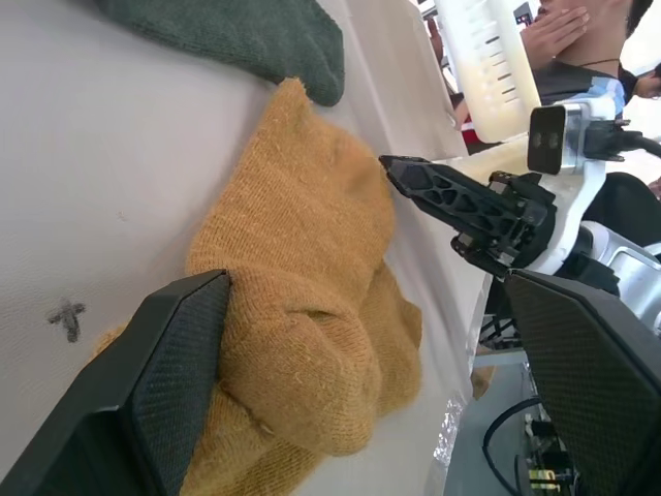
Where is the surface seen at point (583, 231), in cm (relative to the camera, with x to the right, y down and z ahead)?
(15.3, -1.1, 24.5)

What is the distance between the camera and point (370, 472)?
0.586ft

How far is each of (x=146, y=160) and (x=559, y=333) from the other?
0.12 m

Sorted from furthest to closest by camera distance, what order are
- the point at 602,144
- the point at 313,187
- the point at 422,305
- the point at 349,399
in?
1. the point at 422,305
2. the point at 602,144
3. the point at 313,187
4. the point at 349,399

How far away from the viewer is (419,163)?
0.788ft

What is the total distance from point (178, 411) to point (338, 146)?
0.485 ft

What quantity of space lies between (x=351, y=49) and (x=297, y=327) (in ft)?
0.85

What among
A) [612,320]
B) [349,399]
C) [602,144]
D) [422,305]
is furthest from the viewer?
[422,305]

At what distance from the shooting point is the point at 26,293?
0.09 m

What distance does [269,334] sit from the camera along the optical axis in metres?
0.09

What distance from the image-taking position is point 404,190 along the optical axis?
0.25 m

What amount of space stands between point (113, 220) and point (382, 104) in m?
0.25

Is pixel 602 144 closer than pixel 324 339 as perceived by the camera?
No

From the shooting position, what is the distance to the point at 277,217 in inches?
5.29

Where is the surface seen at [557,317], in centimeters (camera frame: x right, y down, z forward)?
(4.3, 1.3, 7.8)

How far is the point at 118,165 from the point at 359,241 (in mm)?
101

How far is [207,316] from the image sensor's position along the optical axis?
83mm

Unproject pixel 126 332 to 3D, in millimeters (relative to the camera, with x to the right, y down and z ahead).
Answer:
(-34, 14, 67)

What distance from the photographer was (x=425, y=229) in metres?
0.32

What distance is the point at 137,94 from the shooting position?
0.13 m

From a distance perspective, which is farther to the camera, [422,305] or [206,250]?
[422,305]

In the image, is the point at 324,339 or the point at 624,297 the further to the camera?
the point at 624,297

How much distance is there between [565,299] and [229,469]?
3.08 inches
